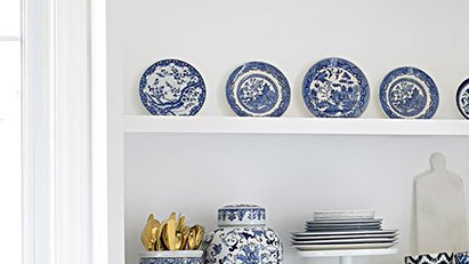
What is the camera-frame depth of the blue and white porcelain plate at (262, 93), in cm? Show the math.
Edge pixels: (224, 90), (291, 90)
True size parallel to the image plane ≈ 16.8 cm
Size in pixels = 291 - 224 = 67 px
Focal length ≈ 1390 px
Distance = focal length × true size / size in pixels = 1390 × 16.8 / 67 = 348.5 cm
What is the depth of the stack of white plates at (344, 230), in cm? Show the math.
Edge pixels: (291, 236), (397, 232)
True size parallel to the image plane ≈ 26.2 cm
Size in pixels = √((397 - 291)² + (236 - 232)²) = 106 px
Distance = focal length × true size / size in pixels = 1390 × 26.2 / 106 = 343.6 cm
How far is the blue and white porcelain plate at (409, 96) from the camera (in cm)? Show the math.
Edge pixels: (378, 95), (439, 96)
True size parallel to the image plane ≈ 16.1 cm
Size in pixels = √((439 - 378)² + (96 - 95)²) = 61 px
Distance = focal length × true size / size in pixels = 1390 × 16.1 / 61 = 366.9 cm
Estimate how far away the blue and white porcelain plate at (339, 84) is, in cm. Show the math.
Edge pixels: (301, 89), (370, 89)
True size parallel to the image plane ≈ 17.6 cm
Size in pixels = 370 - 301 = 69 px
Distance = focal length × true size / size in pixels = 1390 × 17.6 / 69 = 354.6 cm
